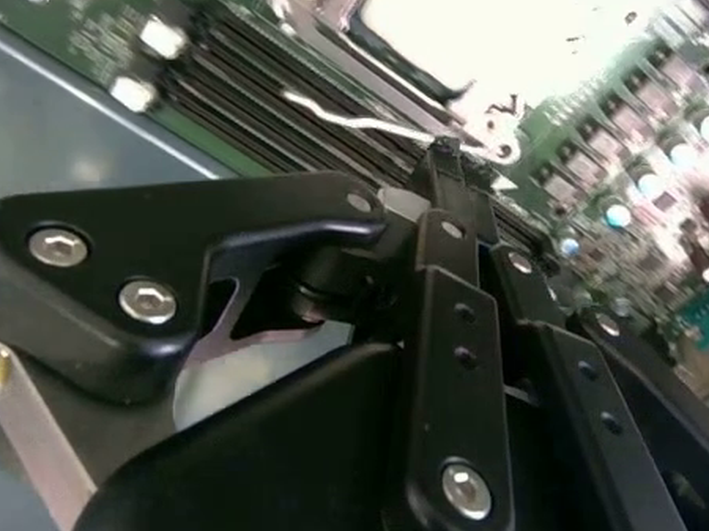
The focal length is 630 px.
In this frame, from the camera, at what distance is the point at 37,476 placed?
0.075 metres

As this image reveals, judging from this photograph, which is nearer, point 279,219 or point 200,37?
point 279,219

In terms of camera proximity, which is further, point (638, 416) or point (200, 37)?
point (200, 37)

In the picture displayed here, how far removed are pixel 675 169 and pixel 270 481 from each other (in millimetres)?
188

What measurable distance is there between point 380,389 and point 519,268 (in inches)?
2.02

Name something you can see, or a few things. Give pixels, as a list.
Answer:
- thin wire lever [369,123]

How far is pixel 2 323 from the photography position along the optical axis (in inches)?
2.89

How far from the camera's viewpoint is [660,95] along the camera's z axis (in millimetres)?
185

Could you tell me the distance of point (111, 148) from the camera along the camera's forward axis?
0.203 m

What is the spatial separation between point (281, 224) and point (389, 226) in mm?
29

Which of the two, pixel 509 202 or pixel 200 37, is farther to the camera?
pixel 509 202

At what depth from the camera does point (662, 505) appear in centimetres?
7.2

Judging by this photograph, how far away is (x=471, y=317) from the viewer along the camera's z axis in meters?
0.092

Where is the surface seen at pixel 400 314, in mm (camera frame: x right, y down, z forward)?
(7, 7, 97)

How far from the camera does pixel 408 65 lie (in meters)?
0.187

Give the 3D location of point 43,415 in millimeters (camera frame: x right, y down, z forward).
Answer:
(-34, 16, 71)

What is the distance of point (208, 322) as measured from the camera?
9.7cm

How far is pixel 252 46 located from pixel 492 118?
7.7 centimetres
